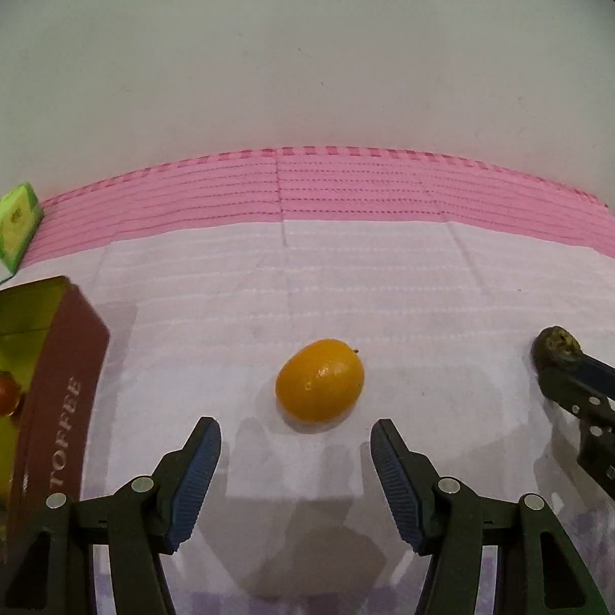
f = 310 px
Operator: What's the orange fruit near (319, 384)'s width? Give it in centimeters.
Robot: approx. 4.0 cm
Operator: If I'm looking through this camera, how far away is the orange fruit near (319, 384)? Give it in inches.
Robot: approx. 5.1 in
